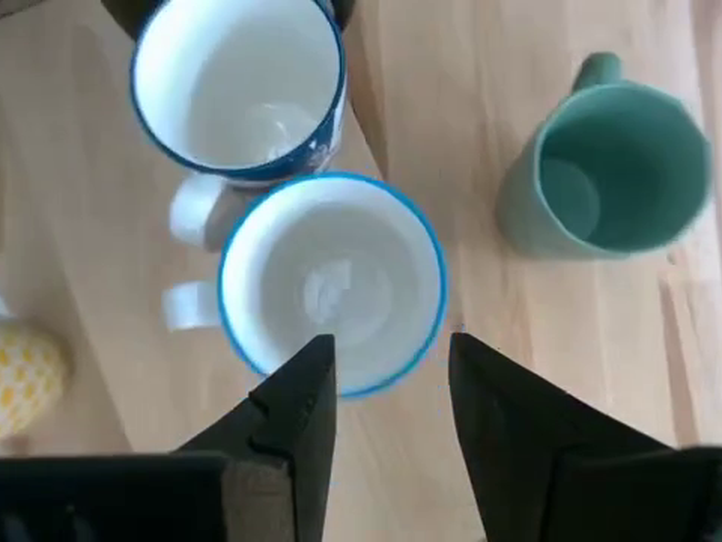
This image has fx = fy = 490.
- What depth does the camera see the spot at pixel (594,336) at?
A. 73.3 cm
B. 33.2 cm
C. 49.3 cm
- B
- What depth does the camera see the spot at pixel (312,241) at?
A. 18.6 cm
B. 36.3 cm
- A
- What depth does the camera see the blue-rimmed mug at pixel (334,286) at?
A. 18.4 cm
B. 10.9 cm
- A
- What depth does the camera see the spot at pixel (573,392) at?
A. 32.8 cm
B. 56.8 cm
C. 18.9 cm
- A
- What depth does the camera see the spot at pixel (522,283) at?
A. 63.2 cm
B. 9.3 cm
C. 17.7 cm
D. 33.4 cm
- D
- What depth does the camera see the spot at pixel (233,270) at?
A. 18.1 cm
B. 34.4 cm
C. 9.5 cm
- A
